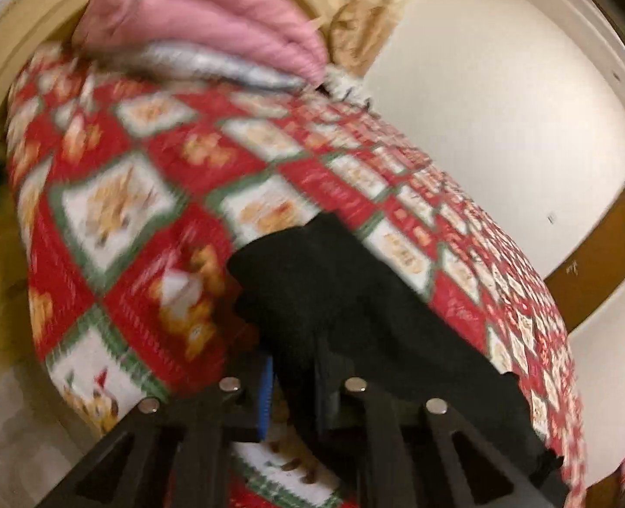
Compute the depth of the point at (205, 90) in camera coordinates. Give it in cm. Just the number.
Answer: 32
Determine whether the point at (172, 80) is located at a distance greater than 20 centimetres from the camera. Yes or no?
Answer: Yes.
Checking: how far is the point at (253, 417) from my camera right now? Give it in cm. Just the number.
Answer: 6
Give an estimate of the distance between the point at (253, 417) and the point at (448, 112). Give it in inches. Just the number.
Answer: 94
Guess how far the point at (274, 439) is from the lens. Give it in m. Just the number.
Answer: 0.11
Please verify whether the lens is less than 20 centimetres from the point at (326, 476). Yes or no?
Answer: Yes.
